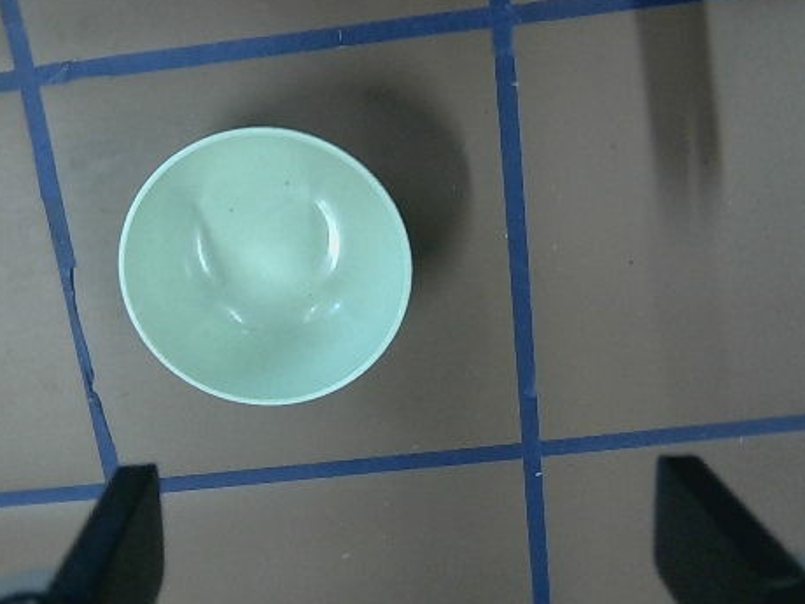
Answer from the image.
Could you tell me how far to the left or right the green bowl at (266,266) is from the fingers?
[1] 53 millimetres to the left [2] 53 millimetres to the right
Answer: [1]
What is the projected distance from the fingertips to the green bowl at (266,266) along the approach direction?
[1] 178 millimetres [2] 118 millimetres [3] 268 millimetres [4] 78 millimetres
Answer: [3]
